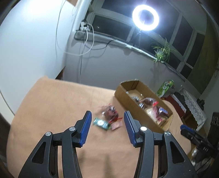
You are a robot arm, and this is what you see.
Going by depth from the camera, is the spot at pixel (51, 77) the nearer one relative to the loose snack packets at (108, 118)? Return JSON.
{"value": false}

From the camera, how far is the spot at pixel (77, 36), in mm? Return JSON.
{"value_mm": 518}

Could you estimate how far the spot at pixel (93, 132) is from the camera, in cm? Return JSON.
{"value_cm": 21.1}

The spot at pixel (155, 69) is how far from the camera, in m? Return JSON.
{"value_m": 0.767}

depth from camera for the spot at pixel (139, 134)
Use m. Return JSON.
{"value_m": 0.073}

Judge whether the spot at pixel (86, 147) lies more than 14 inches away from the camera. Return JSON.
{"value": false}

